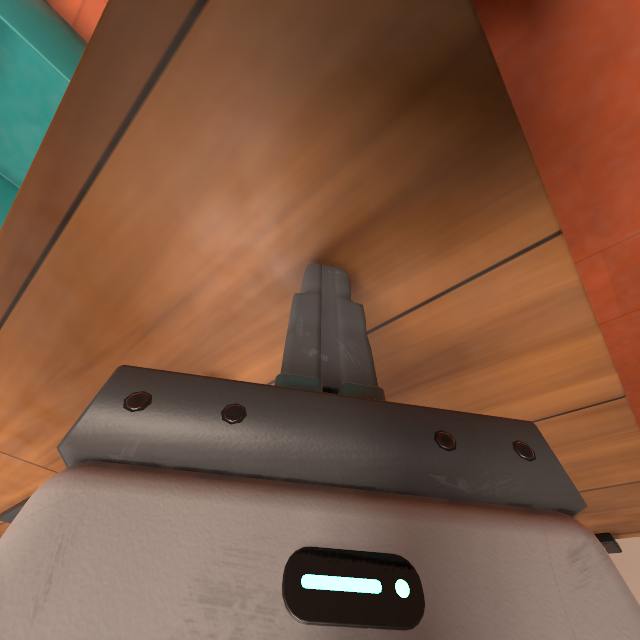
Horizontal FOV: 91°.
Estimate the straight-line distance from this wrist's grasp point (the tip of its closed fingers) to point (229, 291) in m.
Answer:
0.050

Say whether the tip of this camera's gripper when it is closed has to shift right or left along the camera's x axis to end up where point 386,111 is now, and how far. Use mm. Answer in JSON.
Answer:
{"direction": "right", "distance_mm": 22}

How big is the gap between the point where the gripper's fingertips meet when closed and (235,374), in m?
0.096

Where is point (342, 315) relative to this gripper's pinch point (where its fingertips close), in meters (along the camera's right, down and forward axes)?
(0.007, 0.013, -0.041)

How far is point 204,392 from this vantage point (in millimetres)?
63

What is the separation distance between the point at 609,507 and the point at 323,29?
1.456ft

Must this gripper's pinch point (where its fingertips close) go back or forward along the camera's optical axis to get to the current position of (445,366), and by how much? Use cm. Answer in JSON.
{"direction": "forward", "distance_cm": 3.6}

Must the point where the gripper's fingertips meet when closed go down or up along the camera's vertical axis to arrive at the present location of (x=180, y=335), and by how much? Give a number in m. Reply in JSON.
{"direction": "down", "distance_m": 0.024}

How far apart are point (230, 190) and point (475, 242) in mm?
107

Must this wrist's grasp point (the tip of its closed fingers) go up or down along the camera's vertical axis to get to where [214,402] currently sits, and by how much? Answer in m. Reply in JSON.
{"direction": "down", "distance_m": 0.031}

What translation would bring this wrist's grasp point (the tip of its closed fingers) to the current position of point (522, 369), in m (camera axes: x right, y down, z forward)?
(0.120, 0.044, 0.033)

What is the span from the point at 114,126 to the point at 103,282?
0.081m

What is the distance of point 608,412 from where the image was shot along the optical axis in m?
0.207

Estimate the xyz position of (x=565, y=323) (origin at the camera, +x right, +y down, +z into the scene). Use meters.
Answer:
(0.127, 0.002, 0.161)

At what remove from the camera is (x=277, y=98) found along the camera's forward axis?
10.7cm

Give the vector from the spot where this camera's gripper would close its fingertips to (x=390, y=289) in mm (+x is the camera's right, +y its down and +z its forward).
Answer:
(34, -1, 2)

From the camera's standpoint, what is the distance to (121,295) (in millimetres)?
171

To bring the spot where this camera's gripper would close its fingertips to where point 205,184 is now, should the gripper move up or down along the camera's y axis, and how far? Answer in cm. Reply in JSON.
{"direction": "up", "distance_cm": 4.1}

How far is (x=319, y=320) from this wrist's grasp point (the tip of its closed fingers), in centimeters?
4.8

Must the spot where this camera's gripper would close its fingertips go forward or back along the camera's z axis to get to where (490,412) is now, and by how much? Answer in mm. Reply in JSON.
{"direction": "forward", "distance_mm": 63}
